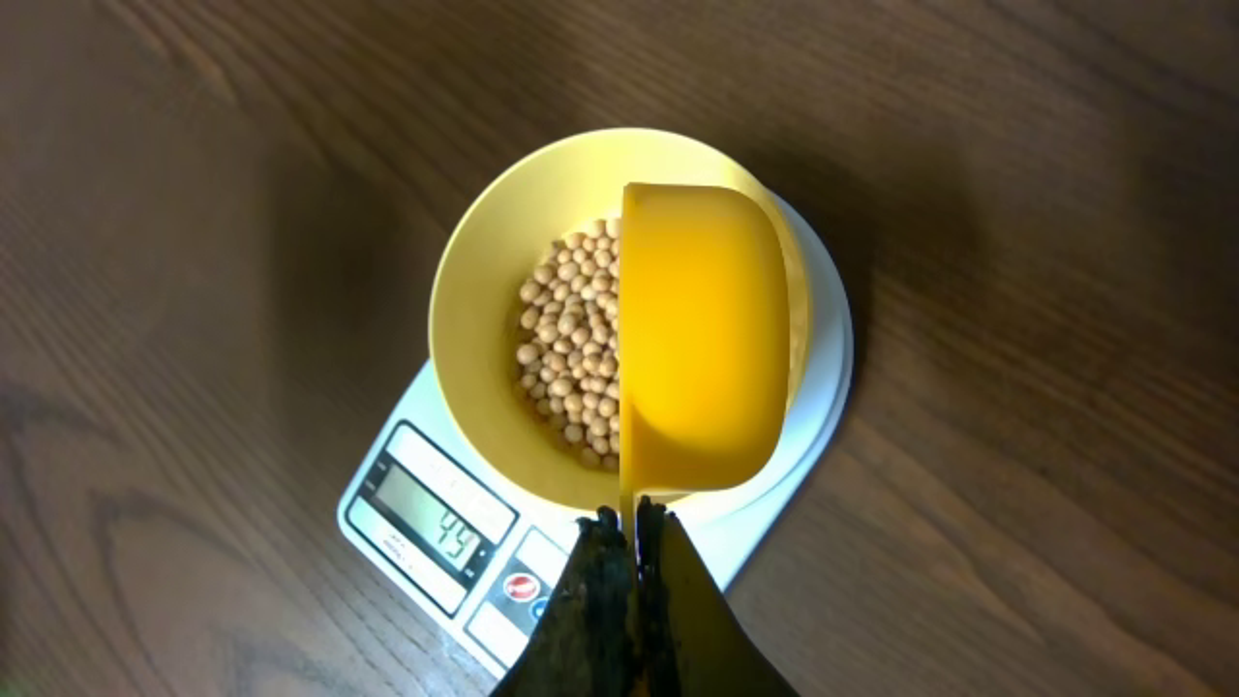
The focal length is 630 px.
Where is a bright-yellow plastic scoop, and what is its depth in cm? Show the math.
Location: (703, 291)
Edge pixels: (704, 188), (704, 488)
Apparent size = 488 - 188 = 300 px
True size: about 5.4 cm
Distance = focal length * true size / apparent size = 630 * 5.4 / 300 = 11.3 cm
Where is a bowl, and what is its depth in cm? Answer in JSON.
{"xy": [556, 190], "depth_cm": 21.8}
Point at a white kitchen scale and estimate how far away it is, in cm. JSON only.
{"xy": [467, 541], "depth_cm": 26.0}
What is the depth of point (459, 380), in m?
0.207
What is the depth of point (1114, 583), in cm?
22.3
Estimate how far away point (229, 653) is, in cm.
29.8
